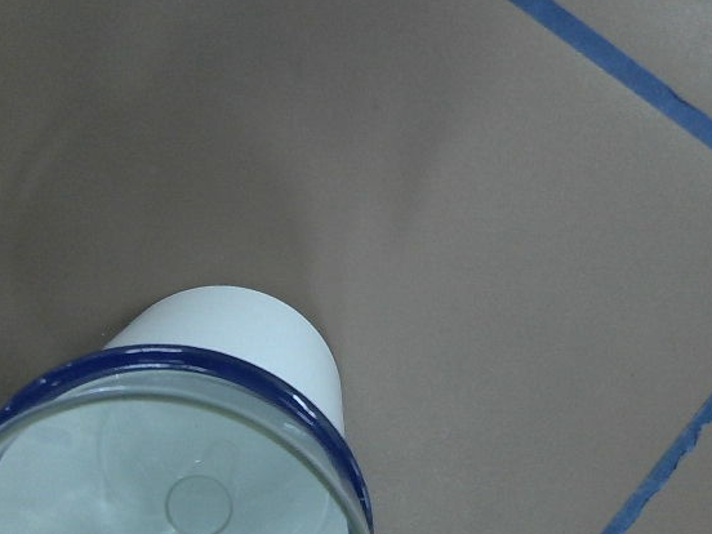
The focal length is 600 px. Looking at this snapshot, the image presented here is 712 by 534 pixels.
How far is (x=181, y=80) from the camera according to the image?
217mm

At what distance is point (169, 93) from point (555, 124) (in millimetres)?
146

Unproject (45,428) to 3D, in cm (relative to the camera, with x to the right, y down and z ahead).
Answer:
(-7.5, 3.9, 14.4)

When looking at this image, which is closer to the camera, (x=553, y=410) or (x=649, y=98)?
(x=649, y=98)

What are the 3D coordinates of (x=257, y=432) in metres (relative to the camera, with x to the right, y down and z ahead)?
(-0.025, 0.041, 0.150)

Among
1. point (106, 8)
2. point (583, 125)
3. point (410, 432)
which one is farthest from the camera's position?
point (410, 432)

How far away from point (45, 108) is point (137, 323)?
0.280 feet

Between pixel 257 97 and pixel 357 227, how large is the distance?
0.203 feet

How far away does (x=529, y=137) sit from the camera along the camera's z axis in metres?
0.230

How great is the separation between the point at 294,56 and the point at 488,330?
132 mm

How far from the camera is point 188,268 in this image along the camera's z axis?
0.232 meters

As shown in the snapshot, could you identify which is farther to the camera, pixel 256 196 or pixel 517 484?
pixel 517 484

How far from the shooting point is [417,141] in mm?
227

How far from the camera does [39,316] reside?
0.233m

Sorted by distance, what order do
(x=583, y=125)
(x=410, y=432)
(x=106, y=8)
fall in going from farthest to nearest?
(x=410, y=432) > (x=583, y=125) > (x=106, y=8)

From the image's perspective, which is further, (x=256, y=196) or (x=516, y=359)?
(x=516, y=359)

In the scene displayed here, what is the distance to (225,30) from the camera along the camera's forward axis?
0.703 feet

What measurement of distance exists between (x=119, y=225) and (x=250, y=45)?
0.084m

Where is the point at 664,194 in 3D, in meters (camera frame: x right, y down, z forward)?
(0.123, -0.029, 0.239)

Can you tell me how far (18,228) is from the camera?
8.86 inches

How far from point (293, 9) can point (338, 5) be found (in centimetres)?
1.6

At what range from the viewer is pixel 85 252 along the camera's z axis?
0.228 m

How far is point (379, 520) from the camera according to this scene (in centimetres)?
26.4
